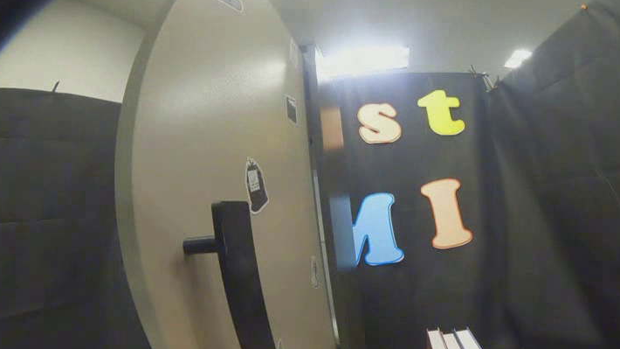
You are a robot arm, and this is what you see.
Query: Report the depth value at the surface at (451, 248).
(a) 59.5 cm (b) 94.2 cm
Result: b
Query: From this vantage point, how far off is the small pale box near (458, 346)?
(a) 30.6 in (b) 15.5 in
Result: b
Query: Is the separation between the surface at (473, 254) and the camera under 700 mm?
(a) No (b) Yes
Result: a
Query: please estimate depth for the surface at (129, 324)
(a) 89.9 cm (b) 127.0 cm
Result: a
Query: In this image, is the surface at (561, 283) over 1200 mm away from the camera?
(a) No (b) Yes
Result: a
